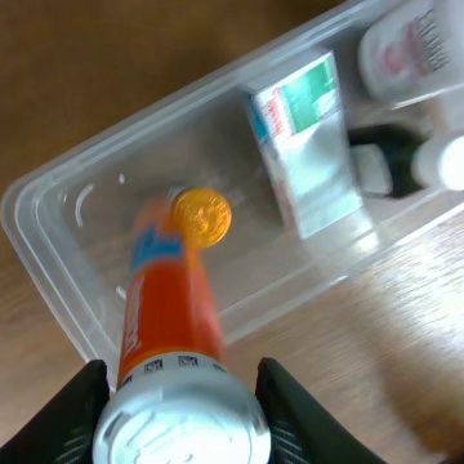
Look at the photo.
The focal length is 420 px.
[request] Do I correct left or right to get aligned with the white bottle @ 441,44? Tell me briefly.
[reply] The white bottle @ 441,44 is positioned to the gripper's right.
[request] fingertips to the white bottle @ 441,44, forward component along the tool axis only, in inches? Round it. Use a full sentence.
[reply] Measured along the approach axis, the fingertips are short of the white bottle @ 441,44 by 8 in.
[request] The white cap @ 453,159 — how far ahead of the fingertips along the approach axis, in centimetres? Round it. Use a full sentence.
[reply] Projected onto the approach axis, the distance from the fingertips to the white cap @ 453,159 comes to 15 cm.
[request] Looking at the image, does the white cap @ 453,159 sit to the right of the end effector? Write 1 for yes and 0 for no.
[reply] 1
